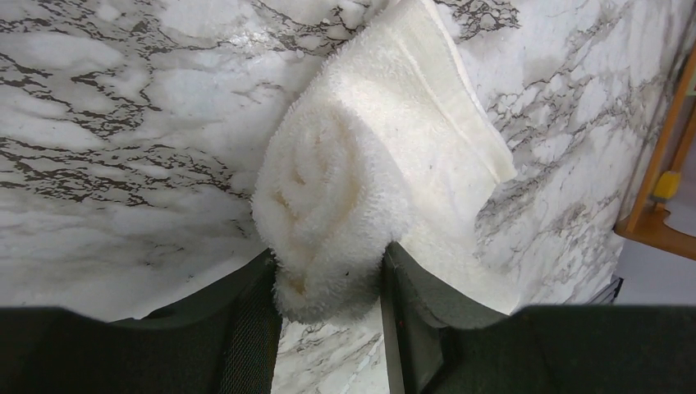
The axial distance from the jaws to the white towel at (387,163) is 0.3in.
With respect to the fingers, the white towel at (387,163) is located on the right.
